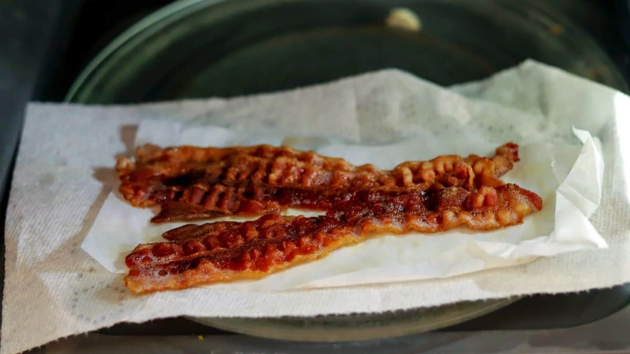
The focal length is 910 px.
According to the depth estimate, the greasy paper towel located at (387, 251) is 16.7 inches from the camera.
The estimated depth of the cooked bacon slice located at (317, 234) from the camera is 16.7 inches.
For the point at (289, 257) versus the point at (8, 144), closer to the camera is the point at (289, 257).
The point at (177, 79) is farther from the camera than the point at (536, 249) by 5.7 inches.
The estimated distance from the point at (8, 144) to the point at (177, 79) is 4.1 inches.
